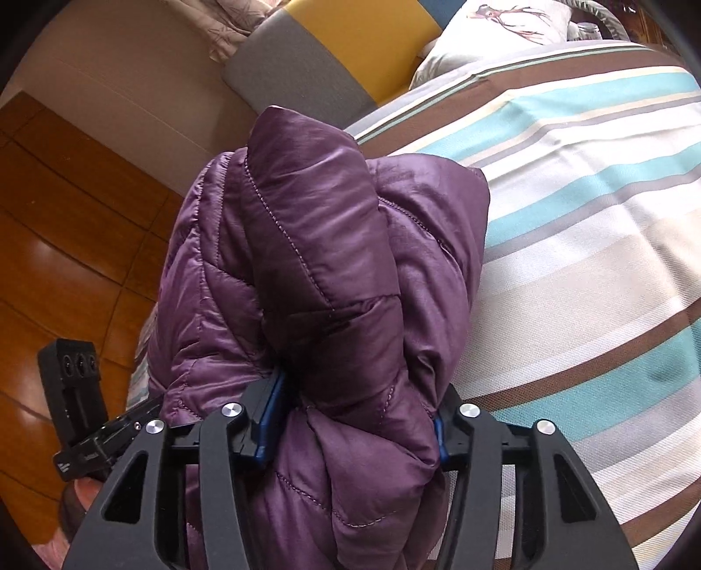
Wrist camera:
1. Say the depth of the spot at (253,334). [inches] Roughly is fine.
4 in
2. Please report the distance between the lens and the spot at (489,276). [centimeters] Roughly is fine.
12 cm
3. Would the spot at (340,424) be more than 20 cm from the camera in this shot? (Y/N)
N
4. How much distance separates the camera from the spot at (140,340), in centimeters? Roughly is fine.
85 cm
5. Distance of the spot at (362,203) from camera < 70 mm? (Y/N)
N
